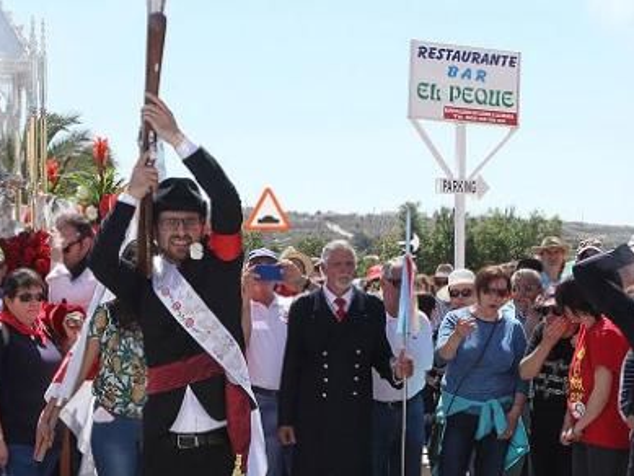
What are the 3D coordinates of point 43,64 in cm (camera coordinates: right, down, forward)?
(-366, -232, 1714)

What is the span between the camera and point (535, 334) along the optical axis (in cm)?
879

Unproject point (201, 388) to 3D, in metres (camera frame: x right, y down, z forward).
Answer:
(-0.45, 0.59, 5.03)

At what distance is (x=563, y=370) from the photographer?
8518 mm

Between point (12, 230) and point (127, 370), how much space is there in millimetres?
4475

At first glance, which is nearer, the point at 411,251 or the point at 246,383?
the point at 246,383

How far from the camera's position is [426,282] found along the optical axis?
12.7 m

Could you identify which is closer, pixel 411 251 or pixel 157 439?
pixel 157 439

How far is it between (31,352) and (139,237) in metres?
2.48

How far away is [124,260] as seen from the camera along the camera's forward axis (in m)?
5.15

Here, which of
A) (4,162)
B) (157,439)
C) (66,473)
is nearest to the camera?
(157,439)

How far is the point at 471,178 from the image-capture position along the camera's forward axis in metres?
12.5

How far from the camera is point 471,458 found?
9.11 metres

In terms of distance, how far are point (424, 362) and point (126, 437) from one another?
2282 mm

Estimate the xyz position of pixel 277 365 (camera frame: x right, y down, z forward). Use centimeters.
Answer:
(-26, 85, 852)

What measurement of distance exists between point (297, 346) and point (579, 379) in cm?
170

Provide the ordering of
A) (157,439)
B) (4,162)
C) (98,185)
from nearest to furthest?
(157,439)
(98,185)
(4,162)

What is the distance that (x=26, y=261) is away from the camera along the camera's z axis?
30.6 feet

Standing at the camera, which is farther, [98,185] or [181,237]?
[98,185]

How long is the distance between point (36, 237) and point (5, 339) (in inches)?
91.2

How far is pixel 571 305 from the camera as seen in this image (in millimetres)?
7877

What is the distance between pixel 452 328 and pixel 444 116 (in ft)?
13.9

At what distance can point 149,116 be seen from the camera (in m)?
4.98
